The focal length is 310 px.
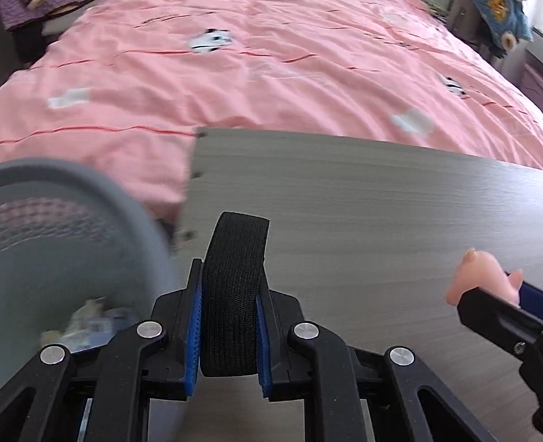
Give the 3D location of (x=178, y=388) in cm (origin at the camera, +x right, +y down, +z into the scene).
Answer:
(-2.1, 4.1, 6.5)

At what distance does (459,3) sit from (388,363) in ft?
6.99

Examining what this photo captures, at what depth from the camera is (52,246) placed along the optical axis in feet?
0.82

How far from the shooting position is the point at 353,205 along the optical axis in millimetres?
245

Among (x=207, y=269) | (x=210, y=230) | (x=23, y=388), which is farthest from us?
(x=210, y=230)

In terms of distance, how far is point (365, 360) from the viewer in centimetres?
7.9

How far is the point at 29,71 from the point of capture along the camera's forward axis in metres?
0.45

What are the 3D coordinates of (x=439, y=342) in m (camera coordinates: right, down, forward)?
(0.121, 0.086, 0.186)

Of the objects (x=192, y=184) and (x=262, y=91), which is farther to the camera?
(x=262, y=91)

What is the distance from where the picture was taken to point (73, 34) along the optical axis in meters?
0.57

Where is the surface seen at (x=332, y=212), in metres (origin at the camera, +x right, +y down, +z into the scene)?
(0.047, -0.006, 0.238)

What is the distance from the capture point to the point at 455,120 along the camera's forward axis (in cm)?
48.1

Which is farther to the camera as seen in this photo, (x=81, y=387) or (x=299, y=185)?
(x=299, y=185)

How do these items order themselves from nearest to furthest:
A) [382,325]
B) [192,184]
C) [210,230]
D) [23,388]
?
[23,388] → [382,325] → [210,230] → [192,184]

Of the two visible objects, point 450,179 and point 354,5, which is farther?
point 354,5

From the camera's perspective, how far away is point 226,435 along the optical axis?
0.14 meters

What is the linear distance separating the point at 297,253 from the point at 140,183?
0.23 m

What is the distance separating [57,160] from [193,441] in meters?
0.21

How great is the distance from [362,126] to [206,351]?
418 mm

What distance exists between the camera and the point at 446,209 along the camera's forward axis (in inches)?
10.25

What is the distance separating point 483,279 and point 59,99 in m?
0.54

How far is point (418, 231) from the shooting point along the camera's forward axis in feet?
0.79

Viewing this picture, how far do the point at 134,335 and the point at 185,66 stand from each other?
0.51 metres
